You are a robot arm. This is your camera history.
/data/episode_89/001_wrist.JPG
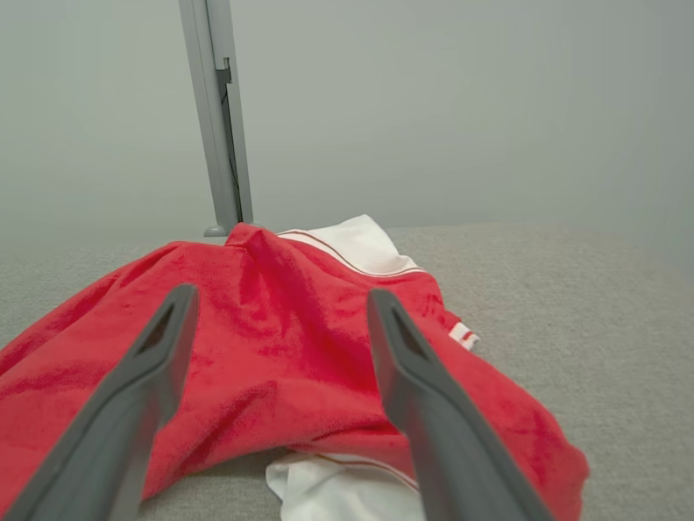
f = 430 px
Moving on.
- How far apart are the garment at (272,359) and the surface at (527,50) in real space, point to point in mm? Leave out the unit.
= 568
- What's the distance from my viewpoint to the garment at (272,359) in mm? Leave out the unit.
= 245
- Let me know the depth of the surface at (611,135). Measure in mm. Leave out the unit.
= 671
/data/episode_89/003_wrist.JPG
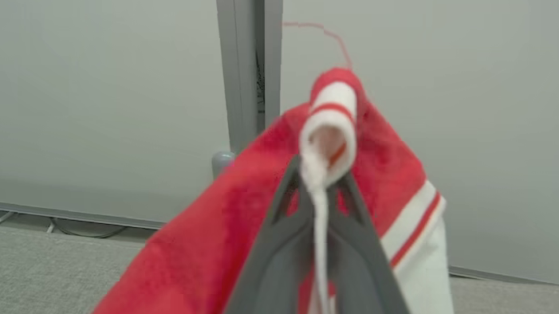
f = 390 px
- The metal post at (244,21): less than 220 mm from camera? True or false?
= false
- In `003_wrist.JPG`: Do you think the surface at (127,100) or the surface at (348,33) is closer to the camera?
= surface at (348,33)
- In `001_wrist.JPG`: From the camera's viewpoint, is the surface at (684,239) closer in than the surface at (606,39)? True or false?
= false
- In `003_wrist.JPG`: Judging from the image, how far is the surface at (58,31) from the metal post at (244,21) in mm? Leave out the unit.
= 202
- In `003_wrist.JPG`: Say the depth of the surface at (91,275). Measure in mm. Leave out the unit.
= 271
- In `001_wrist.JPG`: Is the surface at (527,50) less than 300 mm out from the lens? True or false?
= false
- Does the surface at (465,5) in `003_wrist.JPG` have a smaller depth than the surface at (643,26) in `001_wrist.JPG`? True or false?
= true
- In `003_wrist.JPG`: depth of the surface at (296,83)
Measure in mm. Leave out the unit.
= 421
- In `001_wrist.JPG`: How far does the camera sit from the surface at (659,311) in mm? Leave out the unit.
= 316
